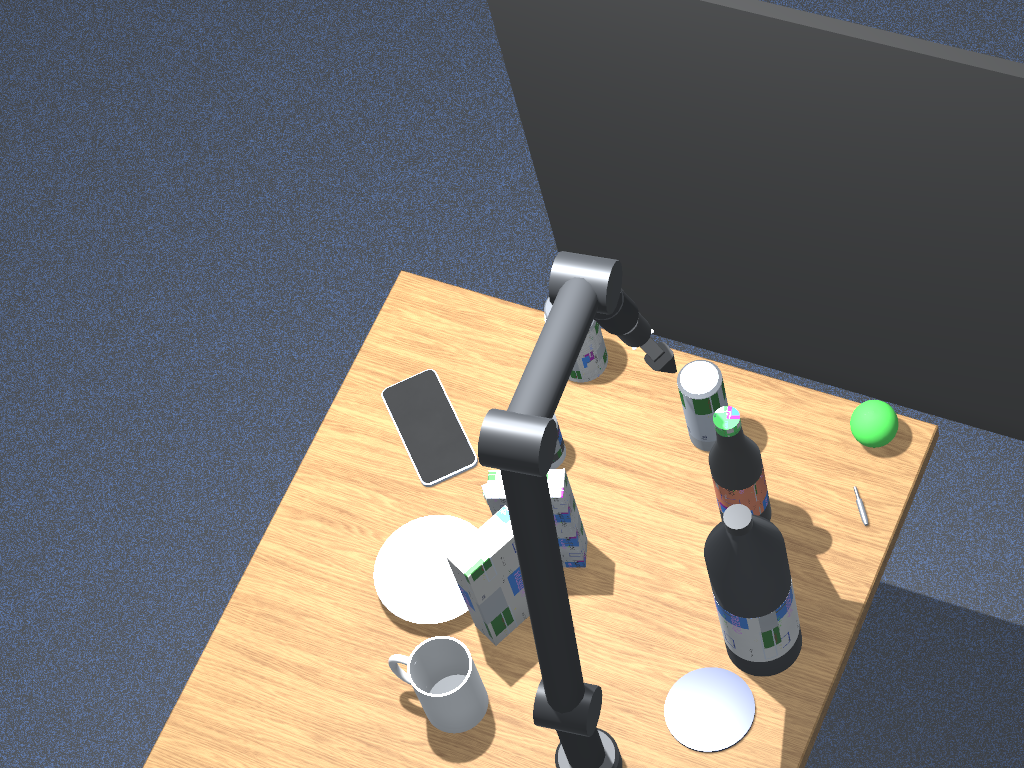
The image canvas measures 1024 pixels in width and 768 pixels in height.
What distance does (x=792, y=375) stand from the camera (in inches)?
158.14

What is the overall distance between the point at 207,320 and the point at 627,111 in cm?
95.7

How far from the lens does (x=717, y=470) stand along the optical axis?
3.057 m

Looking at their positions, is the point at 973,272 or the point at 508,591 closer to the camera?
the point at 508,591

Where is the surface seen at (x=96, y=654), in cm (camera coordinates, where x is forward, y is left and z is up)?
(397.8, 61.3, -39.9)

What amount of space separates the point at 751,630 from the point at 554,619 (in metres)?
0.315

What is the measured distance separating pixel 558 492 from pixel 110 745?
1.138 metres

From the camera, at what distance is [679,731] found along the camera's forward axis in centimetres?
305.7

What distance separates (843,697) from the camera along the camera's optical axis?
12.278ft

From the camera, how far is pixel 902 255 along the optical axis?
141.69 inches

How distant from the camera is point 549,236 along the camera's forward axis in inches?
166.06

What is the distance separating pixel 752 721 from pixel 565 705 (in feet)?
0.921

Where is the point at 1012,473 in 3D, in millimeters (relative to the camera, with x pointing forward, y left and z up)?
(3873, -719, -128)

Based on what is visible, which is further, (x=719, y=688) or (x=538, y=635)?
(x=719, y=688)

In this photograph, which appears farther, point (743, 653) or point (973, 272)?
point (973, 272)

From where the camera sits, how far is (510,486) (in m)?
2.585

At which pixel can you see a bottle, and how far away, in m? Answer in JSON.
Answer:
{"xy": [753, 592], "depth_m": 2.893}

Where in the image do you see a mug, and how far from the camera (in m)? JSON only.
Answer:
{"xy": [444, 683], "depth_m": 3.138}

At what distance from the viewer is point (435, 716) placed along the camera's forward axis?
307.6cm
